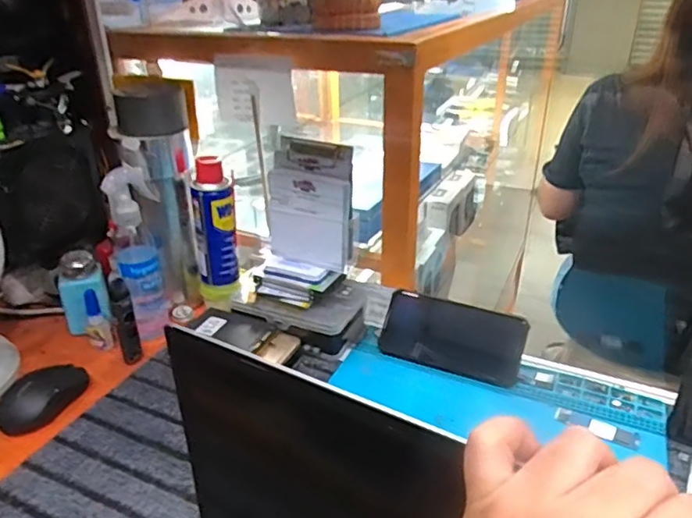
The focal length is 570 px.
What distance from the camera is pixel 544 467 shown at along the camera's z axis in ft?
0.803

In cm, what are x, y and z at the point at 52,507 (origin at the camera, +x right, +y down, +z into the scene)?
(-26.4, 22.4, 51.3)

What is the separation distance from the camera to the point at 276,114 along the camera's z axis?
66.7cm

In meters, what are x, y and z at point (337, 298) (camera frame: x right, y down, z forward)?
(-0.011, 0.048, 0.687)

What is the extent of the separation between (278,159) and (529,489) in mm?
516

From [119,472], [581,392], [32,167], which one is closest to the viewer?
[119,472]

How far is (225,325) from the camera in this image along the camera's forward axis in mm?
689

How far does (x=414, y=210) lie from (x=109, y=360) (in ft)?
1.377

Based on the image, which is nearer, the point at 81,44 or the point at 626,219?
the point at 81,44

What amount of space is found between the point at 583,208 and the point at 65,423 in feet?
3.186

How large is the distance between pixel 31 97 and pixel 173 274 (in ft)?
0.909

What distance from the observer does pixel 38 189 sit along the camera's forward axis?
70.7cm

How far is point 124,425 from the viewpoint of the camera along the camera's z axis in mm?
603

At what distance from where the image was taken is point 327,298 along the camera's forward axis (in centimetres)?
68.5

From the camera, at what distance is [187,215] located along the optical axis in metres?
0.732

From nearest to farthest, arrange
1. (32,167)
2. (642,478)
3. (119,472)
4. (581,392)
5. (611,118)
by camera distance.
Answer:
(642,478)
(119,472)
(581,392)
(32,167)
(611,118)

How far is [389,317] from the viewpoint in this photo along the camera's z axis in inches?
27.10

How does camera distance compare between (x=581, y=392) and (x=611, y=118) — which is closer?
(x=581, y=392)

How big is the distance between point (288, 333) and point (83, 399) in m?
0.243

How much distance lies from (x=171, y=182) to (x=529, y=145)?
4.505ft

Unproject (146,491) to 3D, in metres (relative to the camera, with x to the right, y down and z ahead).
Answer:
(-0.185, 0.215, 0.528)

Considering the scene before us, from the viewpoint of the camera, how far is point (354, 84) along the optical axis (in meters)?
1.356

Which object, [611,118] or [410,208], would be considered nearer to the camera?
[410,208]
